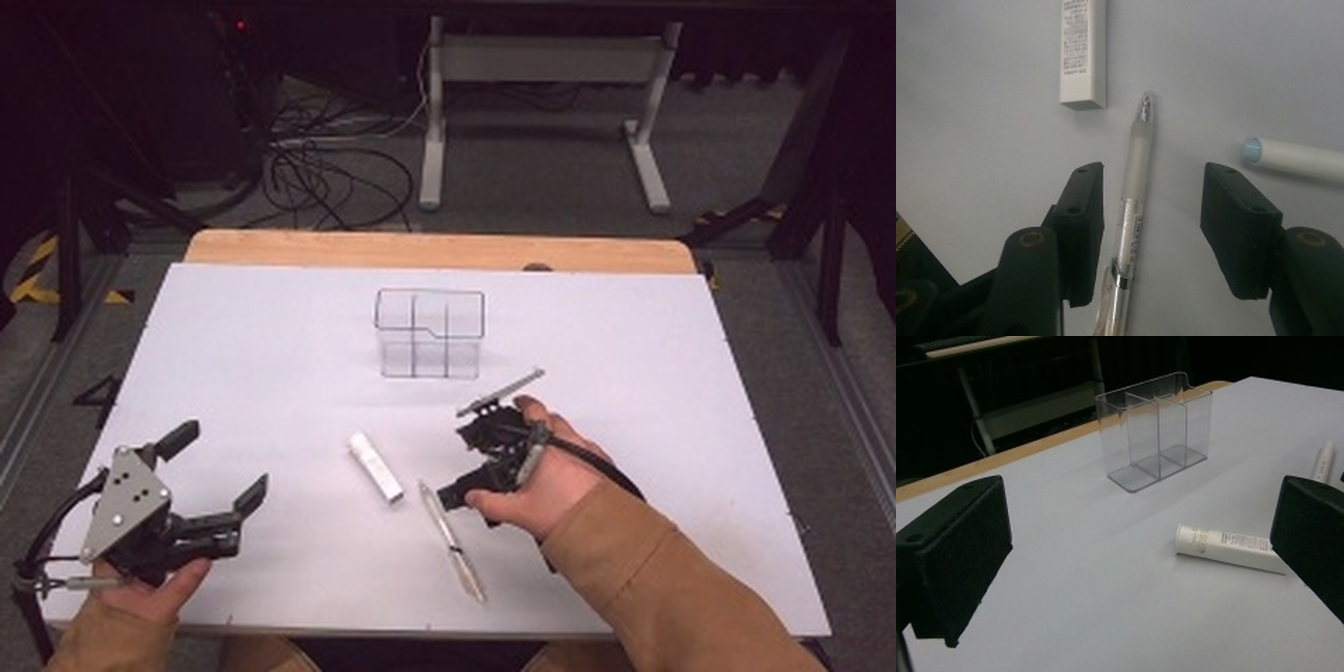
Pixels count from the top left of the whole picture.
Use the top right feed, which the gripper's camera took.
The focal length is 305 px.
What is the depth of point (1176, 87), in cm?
15.7
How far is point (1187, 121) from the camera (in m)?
0.153
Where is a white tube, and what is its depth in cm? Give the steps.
Position in the image: (1330, 163)
Edges: (1329, 179), (1334, 151)
Size in the image = √((1334 - 1329)² + (179 - 151)²) = 28 px
Actual size ≈ 1.2 cm
Depth = focal length · actual size / size in the image = 305 · 1.2 / 28 = 13.1 cm
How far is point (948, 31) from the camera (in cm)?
20.8
